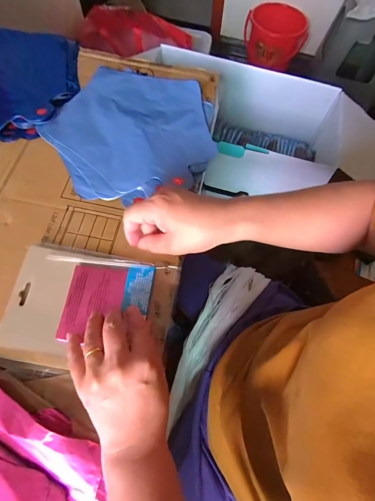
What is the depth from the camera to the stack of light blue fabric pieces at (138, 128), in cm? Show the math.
Edge pixels: (38, 134), (211, 134)
Real size across the view ≈ 25.6 cm
Apparent size = 211 - 38 = 173 px
Focal length ≈ 260 px
Distance from the camera = focal length * real size / apparent size = 260 * 25.6 / 173 = 38.5 cm
